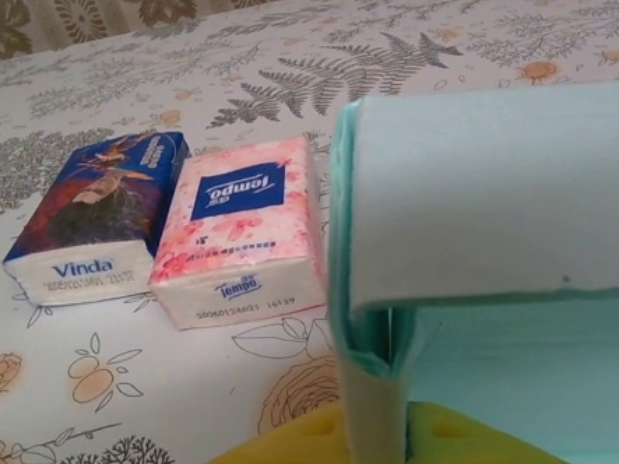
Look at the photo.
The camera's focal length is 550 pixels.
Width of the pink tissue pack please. 0.053 m
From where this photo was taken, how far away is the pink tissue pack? 0.170 m
